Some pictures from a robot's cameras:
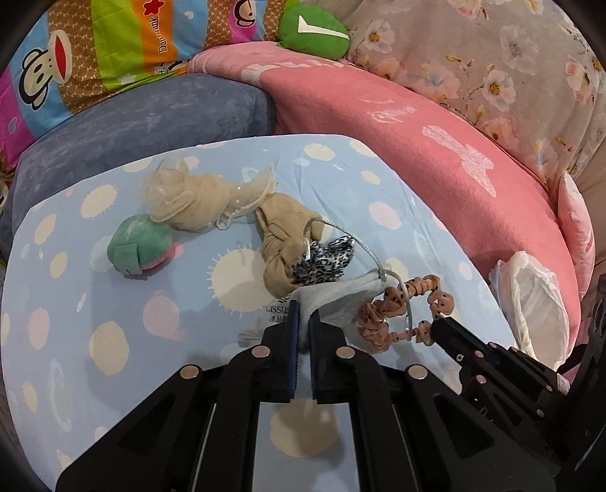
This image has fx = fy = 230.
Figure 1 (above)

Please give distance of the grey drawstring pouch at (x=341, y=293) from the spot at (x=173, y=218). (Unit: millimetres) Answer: about 155 mm
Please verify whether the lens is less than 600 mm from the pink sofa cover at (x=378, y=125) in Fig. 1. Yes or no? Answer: yes
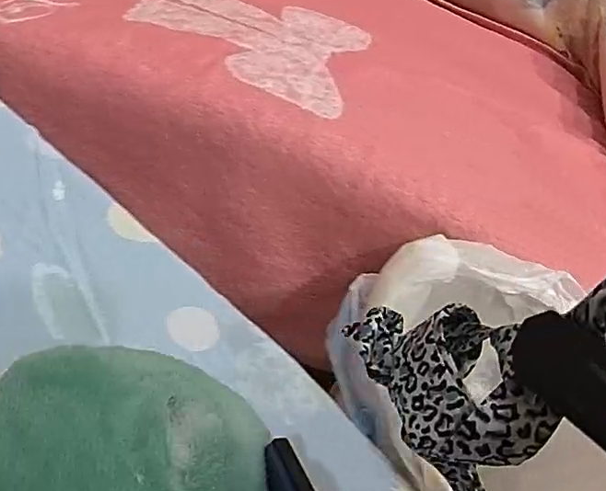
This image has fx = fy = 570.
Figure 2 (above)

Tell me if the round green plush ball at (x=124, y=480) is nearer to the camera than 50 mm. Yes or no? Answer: no
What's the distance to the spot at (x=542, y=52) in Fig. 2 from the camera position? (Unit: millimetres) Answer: about 959 mm
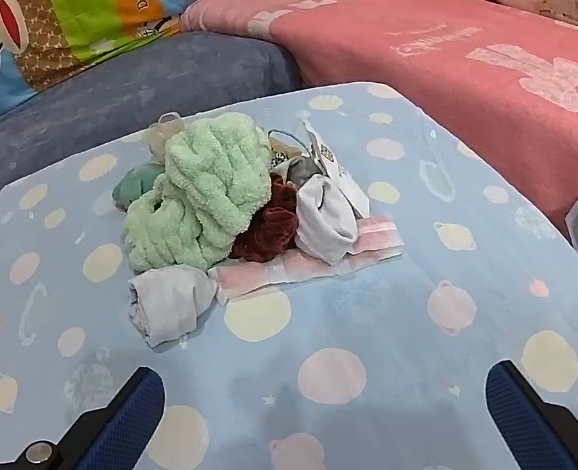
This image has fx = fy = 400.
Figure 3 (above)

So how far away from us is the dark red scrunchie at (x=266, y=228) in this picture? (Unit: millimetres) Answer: about 314 mm
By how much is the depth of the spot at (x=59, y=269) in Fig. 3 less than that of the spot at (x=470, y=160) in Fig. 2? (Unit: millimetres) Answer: 144 mm
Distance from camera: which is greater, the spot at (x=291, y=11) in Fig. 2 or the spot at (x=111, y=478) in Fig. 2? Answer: the spot at (x=291, y=11) in Fig. 2
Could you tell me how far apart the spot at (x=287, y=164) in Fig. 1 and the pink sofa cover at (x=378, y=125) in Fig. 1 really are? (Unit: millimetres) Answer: about 237 mm
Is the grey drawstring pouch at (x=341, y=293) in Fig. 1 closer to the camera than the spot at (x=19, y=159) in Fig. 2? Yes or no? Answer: yes
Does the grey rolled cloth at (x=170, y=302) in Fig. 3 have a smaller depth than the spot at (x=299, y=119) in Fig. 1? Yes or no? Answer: yes
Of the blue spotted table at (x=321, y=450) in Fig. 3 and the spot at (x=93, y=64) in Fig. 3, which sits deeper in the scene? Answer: the spot at (x=93, y=64) in Fig. 3
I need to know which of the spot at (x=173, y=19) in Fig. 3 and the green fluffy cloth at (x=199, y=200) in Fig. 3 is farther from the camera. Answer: the spot at (x=173, y=19) in Fig. 3
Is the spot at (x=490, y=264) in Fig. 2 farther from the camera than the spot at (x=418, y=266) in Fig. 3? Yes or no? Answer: yes
